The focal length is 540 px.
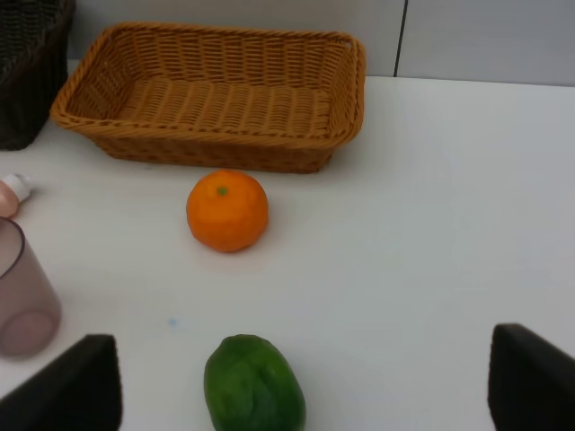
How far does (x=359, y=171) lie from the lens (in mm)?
555

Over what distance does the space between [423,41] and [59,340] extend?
502mm

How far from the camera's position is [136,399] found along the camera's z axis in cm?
39.0

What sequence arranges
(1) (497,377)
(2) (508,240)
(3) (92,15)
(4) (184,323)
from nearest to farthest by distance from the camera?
(1) (497,377) < (4) (184,323) < (2) (508,240) < (3) (92,15)

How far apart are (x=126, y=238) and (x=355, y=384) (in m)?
0.24

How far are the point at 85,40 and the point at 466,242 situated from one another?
529 mm

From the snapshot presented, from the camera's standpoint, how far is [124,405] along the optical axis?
38.7 centimetres

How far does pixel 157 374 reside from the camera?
0.40 m

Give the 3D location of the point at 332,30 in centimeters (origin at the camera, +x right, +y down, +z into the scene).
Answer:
(5.4, -22.3, 64.4)

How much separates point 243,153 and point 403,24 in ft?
0.86

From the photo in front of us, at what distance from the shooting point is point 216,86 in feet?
2.12

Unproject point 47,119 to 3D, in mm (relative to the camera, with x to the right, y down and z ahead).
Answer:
(-272, -112, 620)

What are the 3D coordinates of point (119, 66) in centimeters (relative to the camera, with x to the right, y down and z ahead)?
(-19.3, -17.5, 62.8)

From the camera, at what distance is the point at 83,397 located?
0.353 ft

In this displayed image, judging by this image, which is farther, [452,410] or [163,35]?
[163,35]

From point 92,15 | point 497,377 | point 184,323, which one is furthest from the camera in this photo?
point 92,15

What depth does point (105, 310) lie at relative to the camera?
44.3 centimetres

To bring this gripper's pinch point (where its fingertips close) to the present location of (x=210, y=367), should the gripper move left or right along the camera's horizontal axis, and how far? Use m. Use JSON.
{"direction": "left", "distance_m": 0.054}

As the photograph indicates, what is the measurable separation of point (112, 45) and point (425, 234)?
1.335 ft

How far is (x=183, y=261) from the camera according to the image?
1.562 ft

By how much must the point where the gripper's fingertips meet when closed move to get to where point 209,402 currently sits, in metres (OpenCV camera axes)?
(-0.053, 0.085, 0.221)

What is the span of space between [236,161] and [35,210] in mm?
198

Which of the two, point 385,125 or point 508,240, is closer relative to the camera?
point 508,240

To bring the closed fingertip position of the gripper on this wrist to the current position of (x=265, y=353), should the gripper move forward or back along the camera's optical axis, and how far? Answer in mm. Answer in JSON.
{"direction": "forward", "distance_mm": 230}

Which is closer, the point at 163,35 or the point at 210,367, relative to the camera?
the point at 210,367

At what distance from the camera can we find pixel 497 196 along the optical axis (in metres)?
0.53

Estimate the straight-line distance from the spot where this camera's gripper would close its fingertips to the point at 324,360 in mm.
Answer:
298
